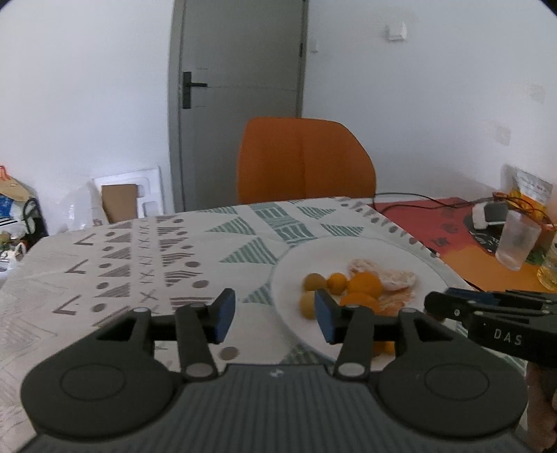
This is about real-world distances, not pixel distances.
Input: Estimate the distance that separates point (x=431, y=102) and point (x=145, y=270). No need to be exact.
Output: 105 centimetres
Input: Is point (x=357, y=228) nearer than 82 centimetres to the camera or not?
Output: Yes
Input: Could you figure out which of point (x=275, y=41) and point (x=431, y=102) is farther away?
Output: Point (x=275, y=41)
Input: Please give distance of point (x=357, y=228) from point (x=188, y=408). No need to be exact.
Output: 44 centimetres
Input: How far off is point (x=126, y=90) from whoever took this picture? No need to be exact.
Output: 118 centimetres
